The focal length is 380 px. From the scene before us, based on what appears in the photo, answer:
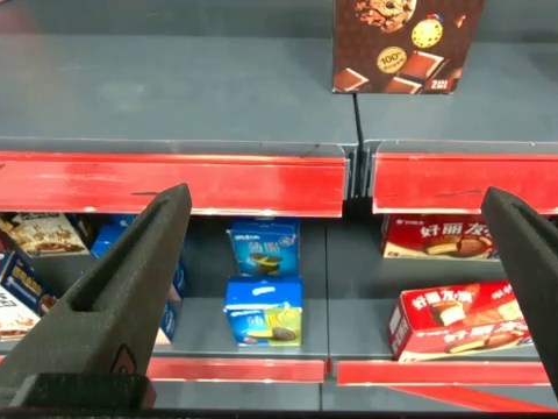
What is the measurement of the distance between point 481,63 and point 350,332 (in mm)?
411

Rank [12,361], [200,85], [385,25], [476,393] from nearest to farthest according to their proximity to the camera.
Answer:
[12,361] < [385,25] < [200,85] < [476,393]

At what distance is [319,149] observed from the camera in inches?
9.13

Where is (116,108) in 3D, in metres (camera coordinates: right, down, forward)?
(-0.111, -0.070, 0.272)

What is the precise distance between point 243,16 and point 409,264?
0.45 metres

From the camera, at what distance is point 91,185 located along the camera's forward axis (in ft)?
0.84

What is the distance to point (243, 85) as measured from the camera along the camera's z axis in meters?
0.28

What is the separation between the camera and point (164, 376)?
1.899 feet

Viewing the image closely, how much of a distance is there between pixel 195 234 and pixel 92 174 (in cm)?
43.0

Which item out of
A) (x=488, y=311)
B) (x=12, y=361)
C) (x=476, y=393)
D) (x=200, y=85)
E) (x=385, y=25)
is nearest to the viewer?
(x=12, y=361)

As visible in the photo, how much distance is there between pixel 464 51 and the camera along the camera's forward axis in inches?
9.11

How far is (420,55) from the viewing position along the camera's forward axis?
23.7cm

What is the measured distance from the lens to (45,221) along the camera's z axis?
62.6 centimetres

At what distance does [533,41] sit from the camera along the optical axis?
294 millimetres

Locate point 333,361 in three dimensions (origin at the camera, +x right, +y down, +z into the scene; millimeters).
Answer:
(79, 219, 541)

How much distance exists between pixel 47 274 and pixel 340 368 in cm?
50.0

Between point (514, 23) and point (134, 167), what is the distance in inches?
13.15

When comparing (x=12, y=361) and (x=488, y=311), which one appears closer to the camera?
(x=12, y=361)

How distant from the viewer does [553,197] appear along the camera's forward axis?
228 millimetres

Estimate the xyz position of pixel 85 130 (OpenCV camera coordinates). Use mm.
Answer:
(-124, -51, 256)

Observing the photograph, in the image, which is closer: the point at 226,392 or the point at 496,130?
the point at 496,130

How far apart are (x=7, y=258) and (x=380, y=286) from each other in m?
0.52

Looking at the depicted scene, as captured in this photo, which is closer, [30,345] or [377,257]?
[30,345]
